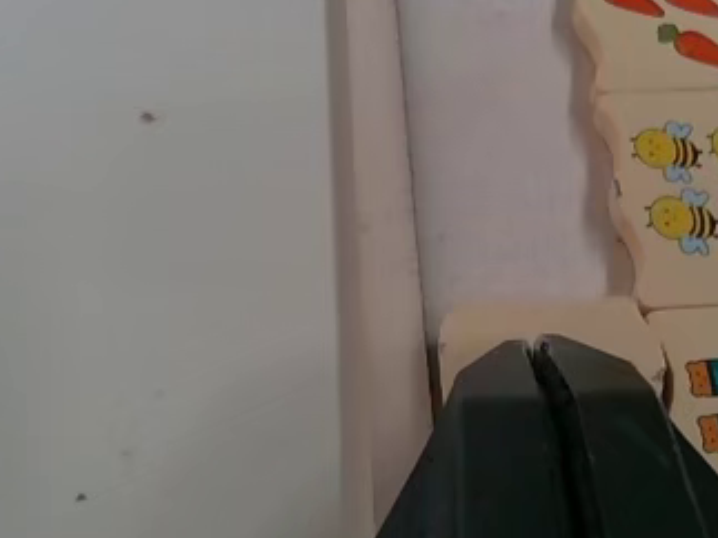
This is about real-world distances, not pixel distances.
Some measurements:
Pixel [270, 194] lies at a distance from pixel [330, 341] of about 1 inch.
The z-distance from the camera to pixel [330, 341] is 5 inches.
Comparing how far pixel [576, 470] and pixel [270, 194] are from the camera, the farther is pixel [270, 194].
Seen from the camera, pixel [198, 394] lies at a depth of 4 inches.
